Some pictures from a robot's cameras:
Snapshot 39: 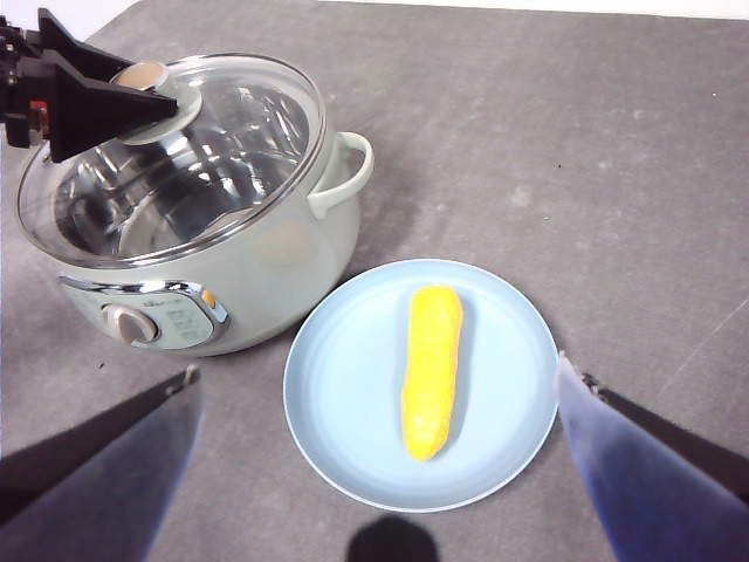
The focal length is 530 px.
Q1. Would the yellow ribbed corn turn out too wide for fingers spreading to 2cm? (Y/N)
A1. Y

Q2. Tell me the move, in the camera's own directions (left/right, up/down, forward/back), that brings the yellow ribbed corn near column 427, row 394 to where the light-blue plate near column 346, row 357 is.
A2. 5.9cm left, 1.6cm up, 6.1cm forward

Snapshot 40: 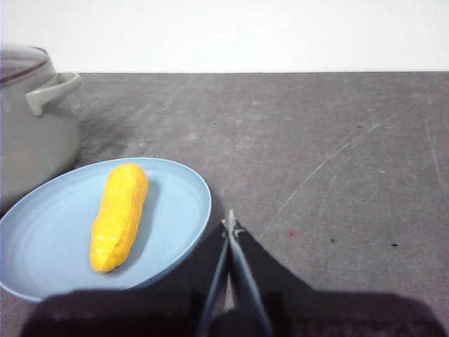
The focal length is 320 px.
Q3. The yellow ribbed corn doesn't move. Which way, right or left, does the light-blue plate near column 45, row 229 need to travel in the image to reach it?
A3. right

